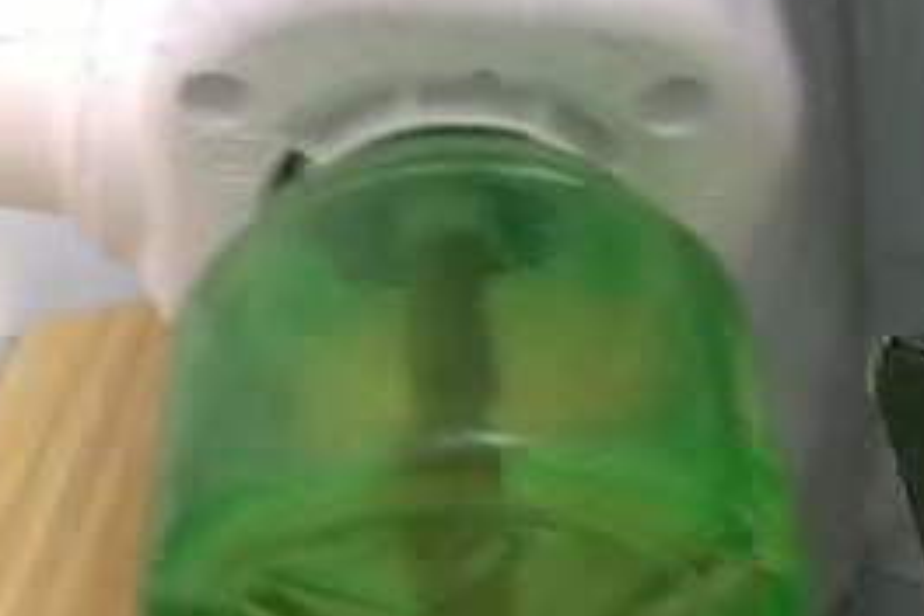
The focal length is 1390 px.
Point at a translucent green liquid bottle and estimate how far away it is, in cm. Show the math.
Location: (470, 544)
Edges: (162, 460), (771, 460)
Span in pixels = 771 - 162 = 609 px
Real span: about 4.1 cm
Depth = focal length * real span / span in pixels = 1390 * 4.1 / 609 = 9.4 cm
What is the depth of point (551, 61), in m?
0.098
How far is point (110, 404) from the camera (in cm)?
53.8
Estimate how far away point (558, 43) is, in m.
0.097
